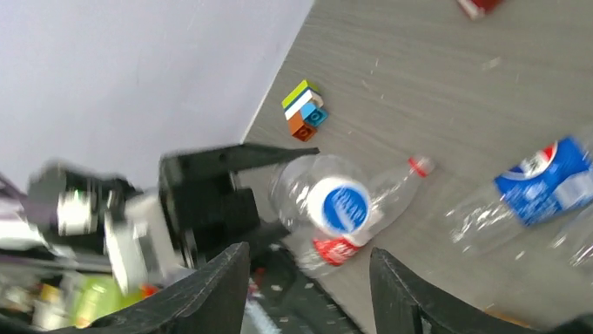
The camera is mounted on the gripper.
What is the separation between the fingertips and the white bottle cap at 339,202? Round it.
5 centimetres
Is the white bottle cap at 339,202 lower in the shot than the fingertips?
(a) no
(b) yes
a
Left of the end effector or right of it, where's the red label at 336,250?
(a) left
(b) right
b
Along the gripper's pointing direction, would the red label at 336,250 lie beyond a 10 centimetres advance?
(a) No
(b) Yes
b
